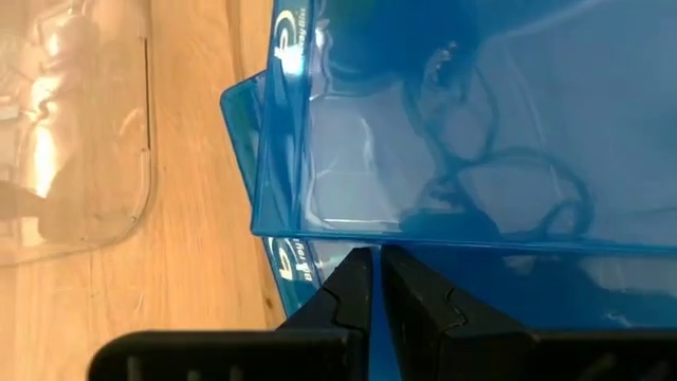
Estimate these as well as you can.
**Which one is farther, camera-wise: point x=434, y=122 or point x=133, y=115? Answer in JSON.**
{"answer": "point x=133, y=115"}

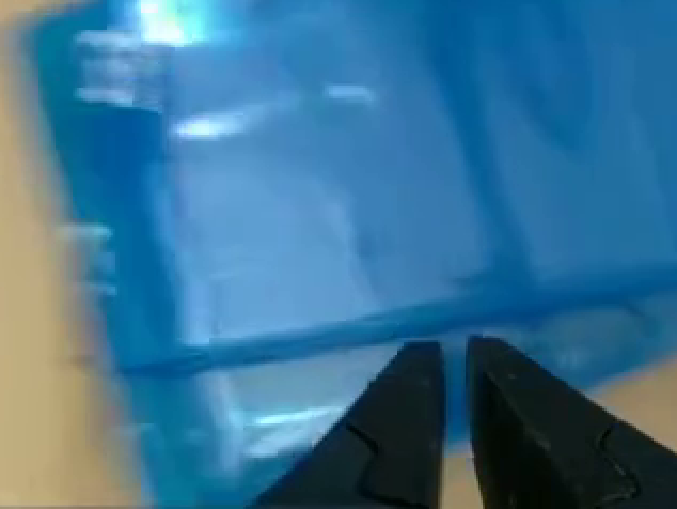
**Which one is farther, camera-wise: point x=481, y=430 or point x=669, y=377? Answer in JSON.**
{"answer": "point x=669, y=377"}

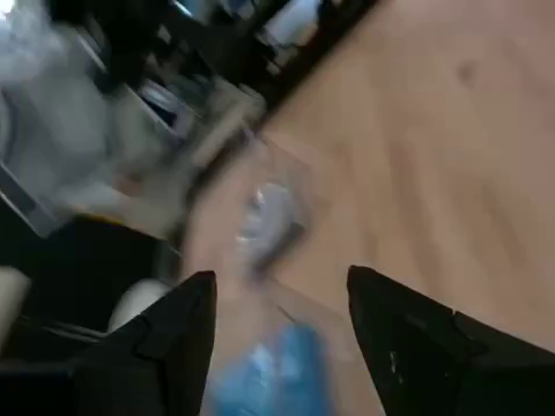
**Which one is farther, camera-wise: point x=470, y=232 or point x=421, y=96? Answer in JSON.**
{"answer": "point x=421, y=96"}

